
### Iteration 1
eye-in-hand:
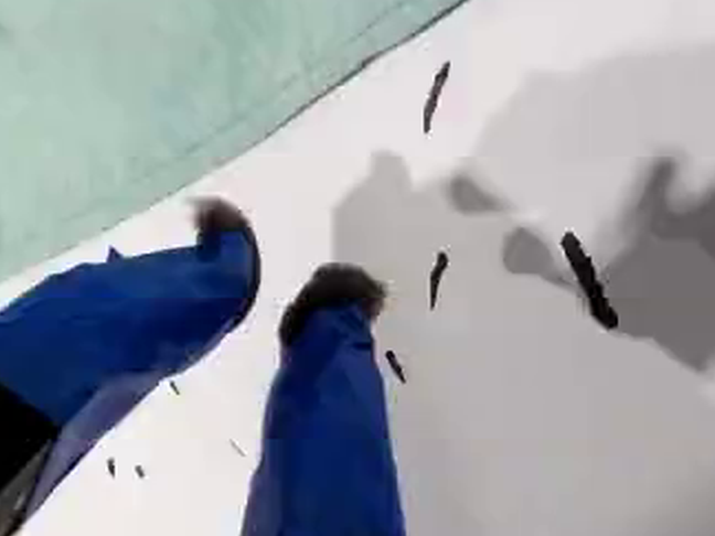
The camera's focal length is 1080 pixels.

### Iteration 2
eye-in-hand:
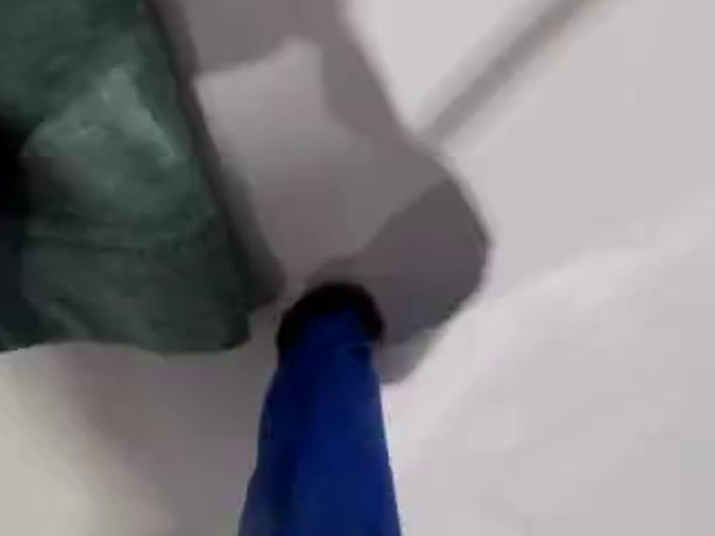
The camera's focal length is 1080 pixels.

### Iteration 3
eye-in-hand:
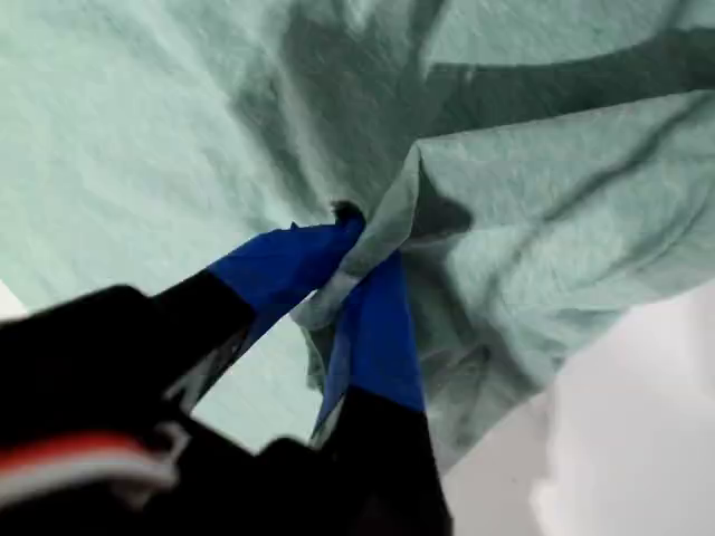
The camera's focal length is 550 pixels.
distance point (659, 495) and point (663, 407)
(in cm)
4
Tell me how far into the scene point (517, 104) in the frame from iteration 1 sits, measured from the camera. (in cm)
17
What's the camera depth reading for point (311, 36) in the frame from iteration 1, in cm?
19
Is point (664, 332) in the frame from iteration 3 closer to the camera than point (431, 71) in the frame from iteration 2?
No.
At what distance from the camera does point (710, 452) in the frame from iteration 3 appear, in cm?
19
